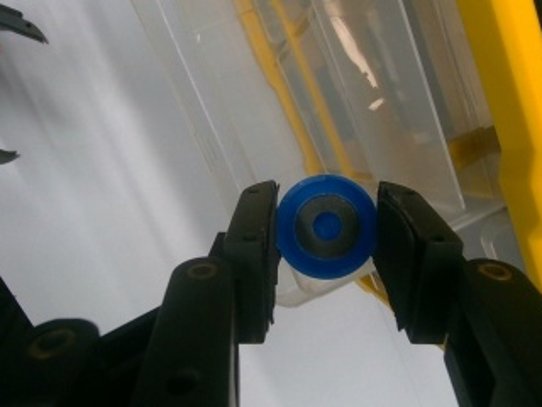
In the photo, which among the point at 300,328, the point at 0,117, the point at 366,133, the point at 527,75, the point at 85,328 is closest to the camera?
the point at 85,328

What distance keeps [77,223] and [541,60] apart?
15.93 inches

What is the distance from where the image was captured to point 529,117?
0.352ft

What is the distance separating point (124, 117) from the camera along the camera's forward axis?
38.4cm

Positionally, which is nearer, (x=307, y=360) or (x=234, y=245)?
(x=234, y=245)

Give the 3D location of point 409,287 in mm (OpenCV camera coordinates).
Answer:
(30, 18, 77)

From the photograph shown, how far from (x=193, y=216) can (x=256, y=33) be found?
0.206 meters

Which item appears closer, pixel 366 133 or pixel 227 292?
pixel 227 292

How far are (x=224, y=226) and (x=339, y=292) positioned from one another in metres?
0.161

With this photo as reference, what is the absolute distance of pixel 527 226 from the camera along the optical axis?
0.395 ft

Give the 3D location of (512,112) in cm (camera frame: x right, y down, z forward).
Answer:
(7.7, -2.9, 11.1)

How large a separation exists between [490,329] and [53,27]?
0.435 meters

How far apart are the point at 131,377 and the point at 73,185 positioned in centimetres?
36.9

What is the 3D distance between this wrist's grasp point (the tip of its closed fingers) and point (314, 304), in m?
0.349

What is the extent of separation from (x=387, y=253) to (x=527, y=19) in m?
0.082

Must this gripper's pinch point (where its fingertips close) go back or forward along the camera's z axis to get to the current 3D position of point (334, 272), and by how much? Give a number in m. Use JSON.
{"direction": "back", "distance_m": 0.023}

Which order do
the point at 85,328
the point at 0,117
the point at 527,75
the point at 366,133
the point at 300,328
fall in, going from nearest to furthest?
1. the point at 85,328
2. the point at 527,75
3. the point at 366,133
4. the point at 0,117
5. the point at 300,328

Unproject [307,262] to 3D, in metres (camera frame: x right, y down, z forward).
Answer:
(0.009, 0.014, 0.089)

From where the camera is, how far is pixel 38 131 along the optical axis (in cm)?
37.4

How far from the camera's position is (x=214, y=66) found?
15.38 inches

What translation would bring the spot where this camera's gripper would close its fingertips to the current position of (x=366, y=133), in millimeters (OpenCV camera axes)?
(40, -50, 103)

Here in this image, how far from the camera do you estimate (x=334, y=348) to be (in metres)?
0.450

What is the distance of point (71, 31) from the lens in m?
0.367

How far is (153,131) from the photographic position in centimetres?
39.0

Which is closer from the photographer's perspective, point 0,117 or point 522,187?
point 522,187

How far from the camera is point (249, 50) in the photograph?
15.48 inches

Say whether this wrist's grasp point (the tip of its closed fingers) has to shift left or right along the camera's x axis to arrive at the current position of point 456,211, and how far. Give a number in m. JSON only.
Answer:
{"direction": "right", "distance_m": 0.056}
